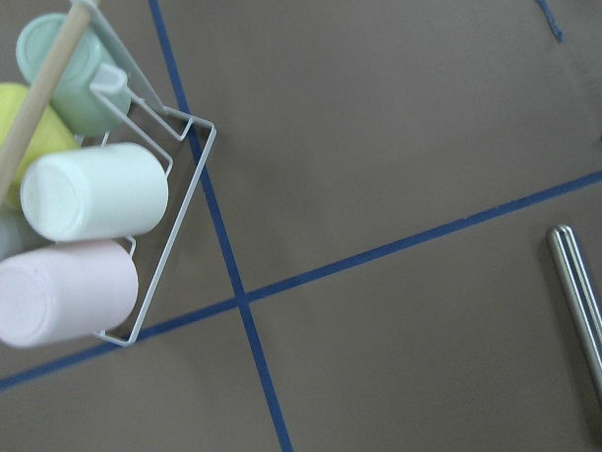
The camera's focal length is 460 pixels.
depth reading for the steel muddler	42.7 cm.
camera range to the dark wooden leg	No dark wooden leg in view.
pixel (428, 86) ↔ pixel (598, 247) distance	23.4 cm.
